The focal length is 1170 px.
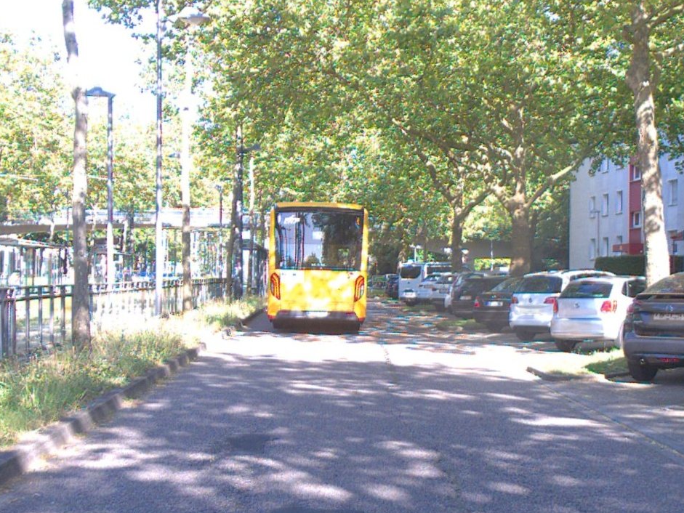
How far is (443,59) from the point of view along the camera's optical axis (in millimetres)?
31920

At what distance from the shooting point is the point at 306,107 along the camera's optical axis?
41237mm

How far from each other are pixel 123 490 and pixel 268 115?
29221mm

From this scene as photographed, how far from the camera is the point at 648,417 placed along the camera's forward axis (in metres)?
12.5

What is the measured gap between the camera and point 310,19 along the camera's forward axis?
105ft

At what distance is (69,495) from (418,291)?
154 ft

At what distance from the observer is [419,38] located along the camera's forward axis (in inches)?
1155

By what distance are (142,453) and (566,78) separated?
24824 millimetres

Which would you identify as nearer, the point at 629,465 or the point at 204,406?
the point at 629,465

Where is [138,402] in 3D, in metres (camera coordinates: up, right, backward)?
(-1.59, -2.32, -13.38)

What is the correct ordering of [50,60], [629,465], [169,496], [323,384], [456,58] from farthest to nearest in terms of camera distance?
[50,60] > [456,58] > [323,384] > [629,465] > [169,496]

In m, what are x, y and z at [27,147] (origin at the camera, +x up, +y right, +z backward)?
(4.96, -15.06, -56.37)

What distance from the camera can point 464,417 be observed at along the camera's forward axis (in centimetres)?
1269

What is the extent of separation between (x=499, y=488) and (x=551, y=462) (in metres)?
1.30

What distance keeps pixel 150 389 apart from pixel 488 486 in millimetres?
7244

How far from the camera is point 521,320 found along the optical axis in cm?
2709

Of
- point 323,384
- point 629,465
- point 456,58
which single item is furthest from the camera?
point 456,58

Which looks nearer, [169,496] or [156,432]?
[169,496]

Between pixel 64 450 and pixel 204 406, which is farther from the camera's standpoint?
pixel 204 406

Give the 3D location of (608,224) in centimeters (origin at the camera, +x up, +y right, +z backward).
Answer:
(201, 1761, -7774)

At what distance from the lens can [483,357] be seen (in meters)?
21.7

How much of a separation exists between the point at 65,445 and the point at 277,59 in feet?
82.2

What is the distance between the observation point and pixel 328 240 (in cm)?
2945
